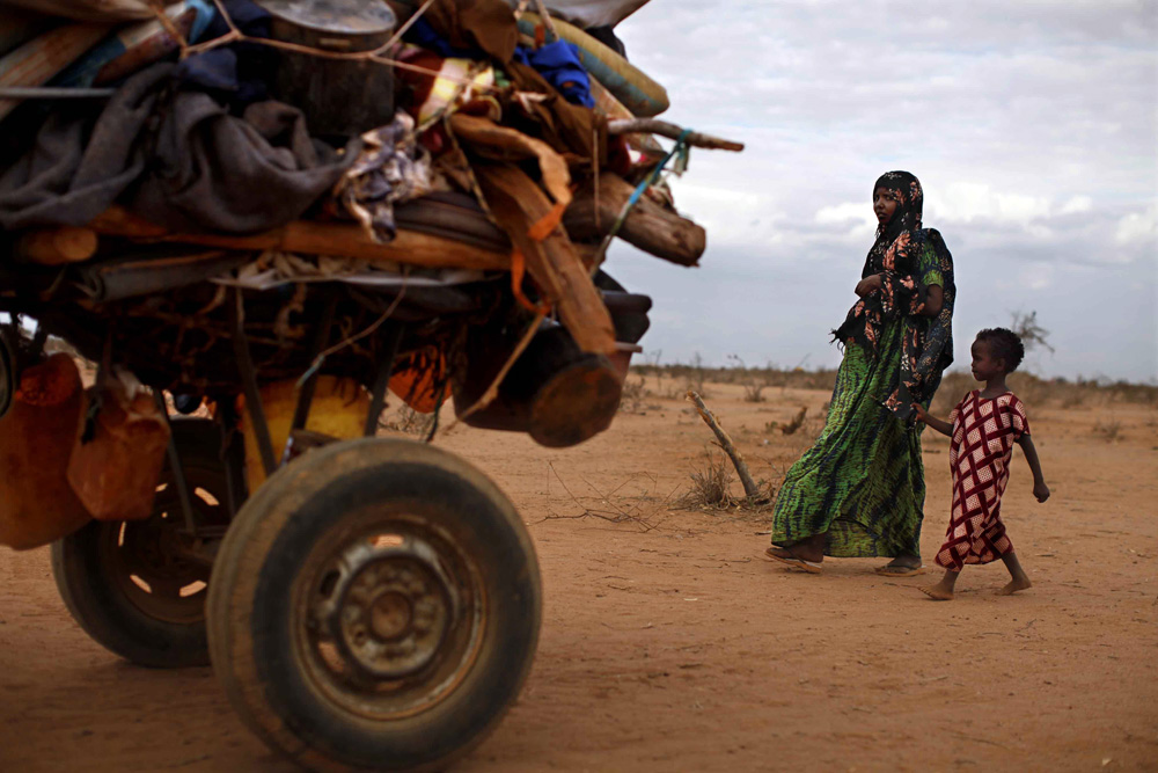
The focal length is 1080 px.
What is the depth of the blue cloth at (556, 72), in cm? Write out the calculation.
Endpoints: (517, 46), (594, 106)
Actual size ~ 28.6 cm
Size in pixels = sqrt((594 - 517)**2 + (106 - 46)**2) = 98 px
Distance = focal length * actual size / size in pixels = 1080 * 28.6 / 98 = 315.2 cm
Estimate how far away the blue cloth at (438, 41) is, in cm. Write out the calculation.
Endpoints: (416, 20), (483, 58)
Actual size ~ 22.1 cm
Size in pixels = sqrt((483 - 416)**2 + (58 - 20)**2) = 77 px
Distance = focal length * actual size / size in pixels = 1080 * 22.1 / 77 = 310.0 cm
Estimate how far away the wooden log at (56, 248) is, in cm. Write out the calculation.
Endpoints: (14, 251), (98, 242)
Actual size ~ 19.5 cm
Size in pixels = sqrt((98 - 14)**2 + (251 - 242)**2) = 84 px
Distance = focal length * actual size / size in pixels = 1080 * 19.5 / 84 = 250.7 cm
